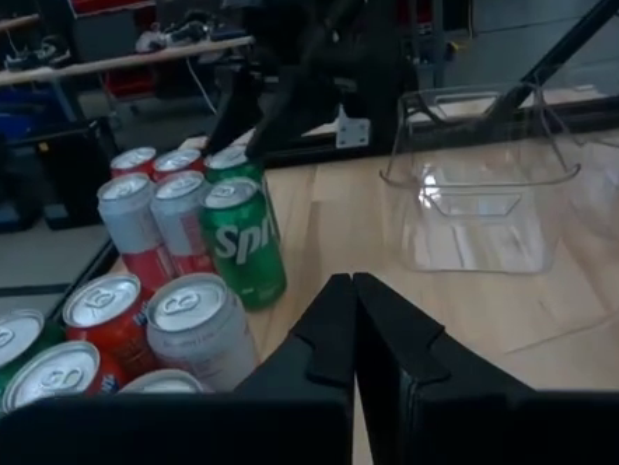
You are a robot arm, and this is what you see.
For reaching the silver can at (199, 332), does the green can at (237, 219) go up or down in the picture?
down
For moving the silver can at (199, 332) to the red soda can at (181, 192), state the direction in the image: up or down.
up
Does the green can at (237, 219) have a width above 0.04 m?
yes
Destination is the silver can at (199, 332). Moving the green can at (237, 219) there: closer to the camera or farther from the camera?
closer
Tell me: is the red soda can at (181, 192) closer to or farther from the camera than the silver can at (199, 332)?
farther
